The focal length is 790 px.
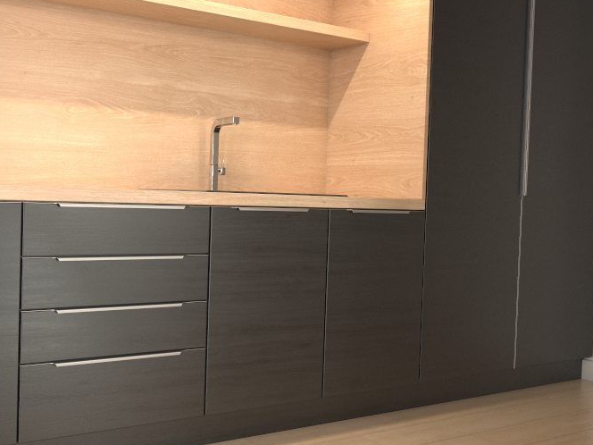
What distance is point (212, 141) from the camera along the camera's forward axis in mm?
3144

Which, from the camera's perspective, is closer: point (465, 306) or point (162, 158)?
point (162, 158)

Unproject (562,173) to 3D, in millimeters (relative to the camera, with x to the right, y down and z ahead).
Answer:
(1216, -223, 3716)

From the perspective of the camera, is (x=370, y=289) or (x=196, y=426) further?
(x=370, y=289)

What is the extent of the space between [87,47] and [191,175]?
25.4 inches

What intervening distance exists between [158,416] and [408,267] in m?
1.18

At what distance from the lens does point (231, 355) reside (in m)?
2.64

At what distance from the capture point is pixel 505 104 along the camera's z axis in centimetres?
345

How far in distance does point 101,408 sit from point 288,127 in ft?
5.21

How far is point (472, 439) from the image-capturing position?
287cm

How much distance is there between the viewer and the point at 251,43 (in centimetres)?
334

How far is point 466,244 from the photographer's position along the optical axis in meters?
3.34

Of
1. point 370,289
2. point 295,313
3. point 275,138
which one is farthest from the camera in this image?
point 275,138

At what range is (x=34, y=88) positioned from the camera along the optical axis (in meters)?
2.78

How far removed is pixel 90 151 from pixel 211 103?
57 centimetres

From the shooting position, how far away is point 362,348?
9.85 ft

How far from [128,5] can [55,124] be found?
0.50 meters

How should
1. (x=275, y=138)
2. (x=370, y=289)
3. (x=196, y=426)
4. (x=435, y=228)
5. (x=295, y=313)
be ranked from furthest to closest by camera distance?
(x=275, y=138) > (x=435, y=228) > (x=370, y=289) > (x=295, y=313) > (x=196, y=426)

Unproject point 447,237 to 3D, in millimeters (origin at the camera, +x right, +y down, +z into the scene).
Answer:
(613, 60, 3264)

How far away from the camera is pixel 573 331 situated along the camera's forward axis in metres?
3.83

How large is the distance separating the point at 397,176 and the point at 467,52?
0.58 metres

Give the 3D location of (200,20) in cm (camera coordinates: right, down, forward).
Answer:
(-37, -78, 304)
